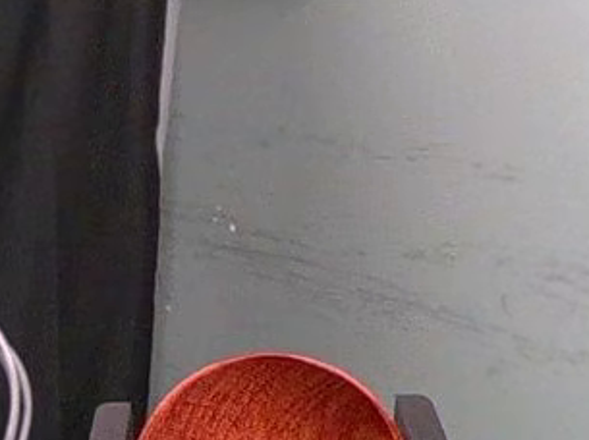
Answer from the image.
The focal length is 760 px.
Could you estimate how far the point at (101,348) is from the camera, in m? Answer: ~0.900m
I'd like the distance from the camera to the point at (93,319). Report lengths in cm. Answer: ~89.6cm
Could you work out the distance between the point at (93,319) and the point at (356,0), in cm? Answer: ~47.3cm
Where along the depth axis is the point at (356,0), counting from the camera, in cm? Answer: ~75.0cm
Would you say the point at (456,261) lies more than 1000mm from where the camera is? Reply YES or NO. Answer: NO
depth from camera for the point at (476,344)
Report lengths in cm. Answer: ~70.6cm
